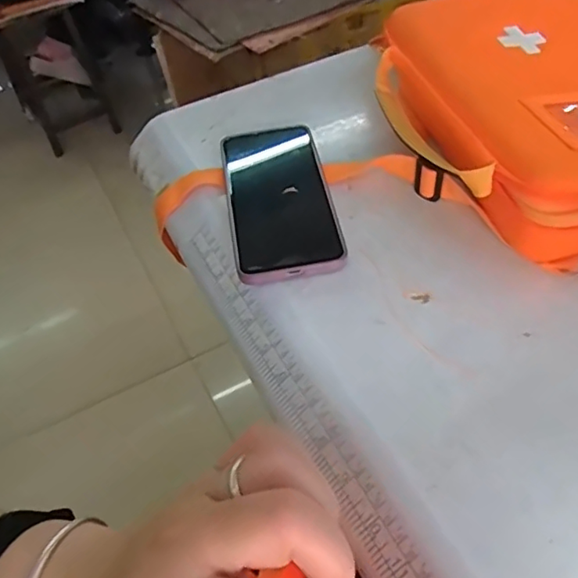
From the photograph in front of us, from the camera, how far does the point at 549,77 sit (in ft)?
1.334

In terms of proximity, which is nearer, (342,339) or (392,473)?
(392,473)

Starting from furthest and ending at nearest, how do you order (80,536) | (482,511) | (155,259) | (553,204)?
(155,259) > (553,204) > (482,511) > (80,536)

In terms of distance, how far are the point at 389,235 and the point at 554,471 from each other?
193mm

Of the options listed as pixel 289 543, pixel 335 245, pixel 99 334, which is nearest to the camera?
pixel 289 543

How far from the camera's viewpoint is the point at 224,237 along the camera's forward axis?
1.392ft

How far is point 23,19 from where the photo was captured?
5.407ft

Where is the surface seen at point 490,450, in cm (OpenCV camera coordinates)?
(10.6, 8.5, 29.1)

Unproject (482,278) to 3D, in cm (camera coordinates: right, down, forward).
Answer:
(13.0, -0.7, 37.4)

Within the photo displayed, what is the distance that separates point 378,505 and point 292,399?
0.269 ft

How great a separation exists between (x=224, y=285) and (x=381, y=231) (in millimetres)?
121

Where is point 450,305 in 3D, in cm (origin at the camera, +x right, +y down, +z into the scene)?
(10.5, 1.1, 36.0)

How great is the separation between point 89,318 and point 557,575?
152.8 centimetres

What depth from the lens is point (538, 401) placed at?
306 mm

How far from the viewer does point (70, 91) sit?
212.5 centimetres

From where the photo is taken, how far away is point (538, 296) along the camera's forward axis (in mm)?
355

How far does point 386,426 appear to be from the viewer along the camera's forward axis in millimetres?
310

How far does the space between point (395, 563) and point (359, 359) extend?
0.113m

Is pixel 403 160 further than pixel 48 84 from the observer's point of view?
No

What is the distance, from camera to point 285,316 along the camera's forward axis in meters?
0.372

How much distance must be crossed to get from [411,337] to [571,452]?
0.352ft

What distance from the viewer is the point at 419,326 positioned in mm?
349

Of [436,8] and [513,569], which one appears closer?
[513,569]
